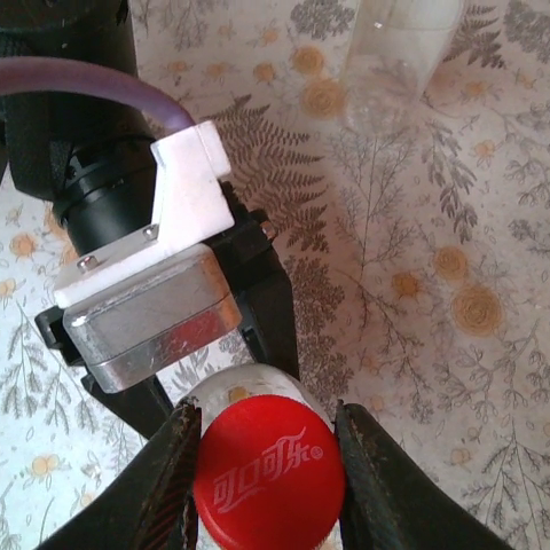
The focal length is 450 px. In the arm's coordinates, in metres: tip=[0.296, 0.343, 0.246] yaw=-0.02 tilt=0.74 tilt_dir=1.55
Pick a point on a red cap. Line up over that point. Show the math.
Red cap: pixel (268, 484)
Going straight down, the gripper lands at: (266, 428)
Offset right in the image: about 0.000 m
Offset up in the image: about -0.009 m
Image right, in the arm's axes = (cos(yaw), sin(yaw)) = (cos(-0.02), sin(-0.02)) = (1.000, -0.020)
Image up, in the arm's axes = (-sin(yaw), cos(yaw)) = (0.020, 1.000)
Move = offset right * image right + offset up * image up = 0.000 * (1.000, -0.020) + (-0.009) * (0.020, 1.000) = (0.000, -0.009) m
Goal = tip + move = (0.296, 0.343) + (0.000, -0.009) = (0.296, 0.334) m
Distance to move = sqrt(0.000^2 + (-0.009)^2) = 0.009 m
Lined up already (within 0.02 m)? 0.009 < 0.02, so yes
